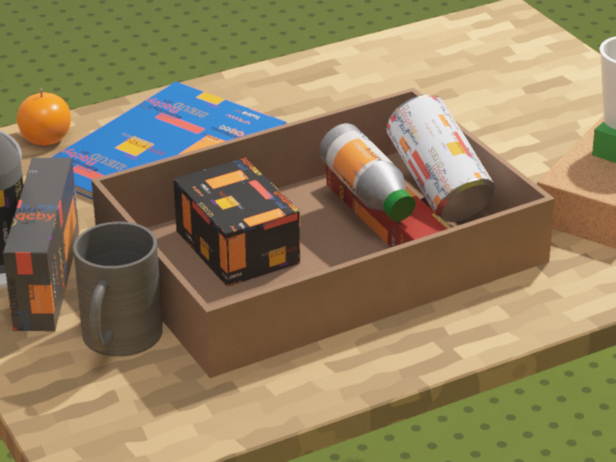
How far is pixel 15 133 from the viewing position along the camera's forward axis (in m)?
2.004

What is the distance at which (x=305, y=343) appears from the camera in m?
1.666

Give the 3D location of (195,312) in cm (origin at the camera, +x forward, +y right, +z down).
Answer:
(161.2, -10.2, 7.4)

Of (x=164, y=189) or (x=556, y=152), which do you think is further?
(x=556, y=152)

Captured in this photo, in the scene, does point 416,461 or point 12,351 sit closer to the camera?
point 12,351

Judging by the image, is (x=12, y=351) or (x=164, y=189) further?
(x=164, y=189)

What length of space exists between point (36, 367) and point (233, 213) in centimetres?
24.8

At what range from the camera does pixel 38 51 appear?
384.4cm

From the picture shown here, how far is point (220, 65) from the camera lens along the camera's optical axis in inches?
148.84

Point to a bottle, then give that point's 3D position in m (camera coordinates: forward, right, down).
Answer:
[367,171], at (1.767, 0.059, -0.059)

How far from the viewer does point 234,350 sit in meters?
1.626

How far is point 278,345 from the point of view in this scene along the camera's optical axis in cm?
165.0

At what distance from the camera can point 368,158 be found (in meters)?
1.778

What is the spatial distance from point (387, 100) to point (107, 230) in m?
0.394

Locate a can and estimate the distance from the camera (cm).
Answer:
(440, 158), 177.3 cm

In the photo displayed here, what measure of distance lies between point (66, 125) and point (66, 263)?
0.260m

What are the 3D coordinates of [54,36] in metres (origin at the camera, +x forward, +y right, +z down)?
(3.904, -0.558, -0.429)

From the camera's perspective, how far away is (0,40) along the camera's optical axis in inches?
153.03

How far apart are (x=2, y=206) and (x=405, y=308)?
0.403 metres
